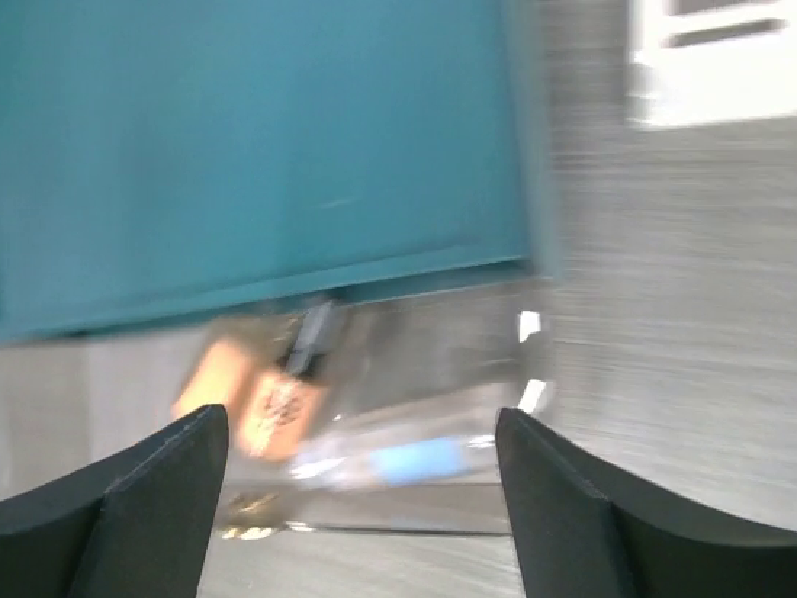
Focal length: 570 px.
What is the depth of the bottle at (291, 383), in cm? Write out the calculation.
Actual size ≈ 9.4 cm
Opposite edges: (256, 456), (333, 301)
Size in the image = √((333 - 256)² + (456 - 301)²) = 173 px
Distance = focal length × actual size / size in the image = 570 × 9.4 / 173 = 31.0 cm
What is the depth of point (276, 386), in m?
0.30
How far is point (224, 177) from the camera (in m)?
0.27
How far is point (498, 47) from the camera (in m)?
0.22
